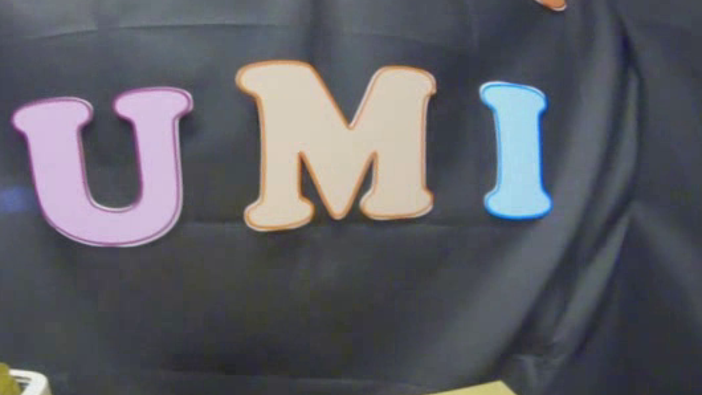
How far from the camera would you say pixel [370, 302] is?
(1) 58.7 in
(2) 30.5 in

(2) 30.5 in

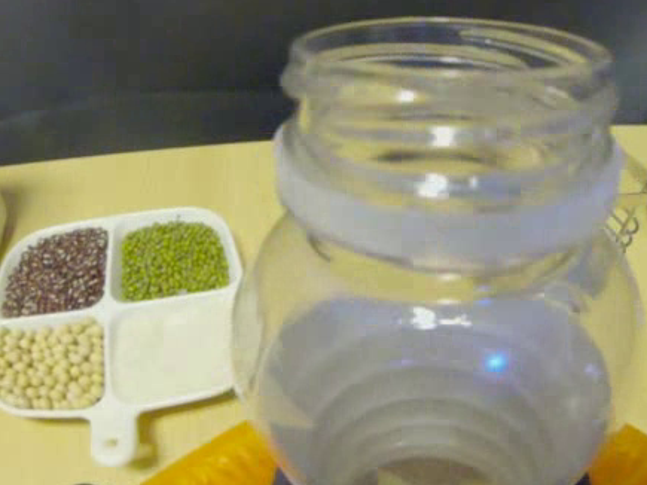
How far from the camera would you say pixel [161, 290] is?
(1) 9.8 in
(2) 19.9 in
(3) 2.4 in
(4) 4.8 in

(1) 9.8 in

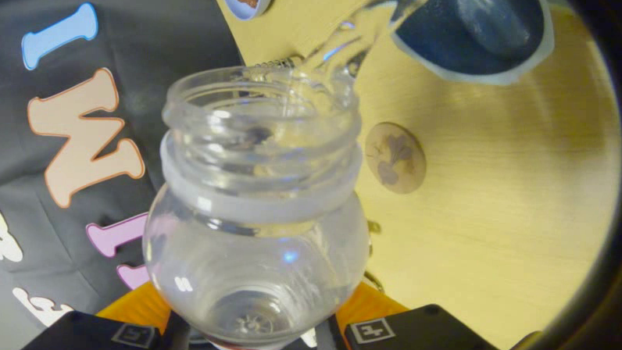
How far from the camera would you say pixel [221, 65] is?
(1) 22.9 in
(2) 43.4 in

(1) 22.9 in

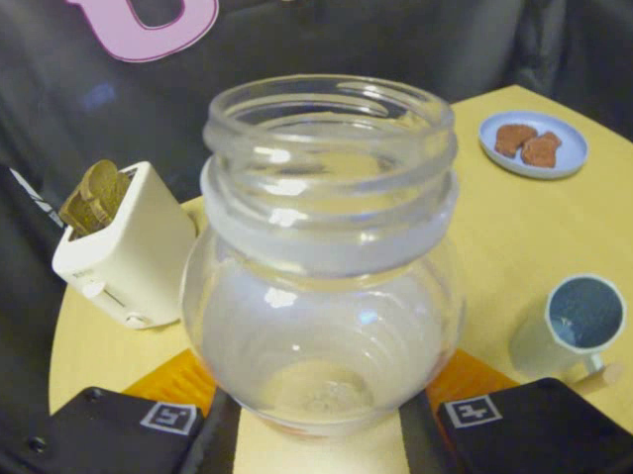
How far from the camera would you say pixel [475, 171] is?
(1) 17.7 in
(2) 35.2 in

(1) 17.7 in

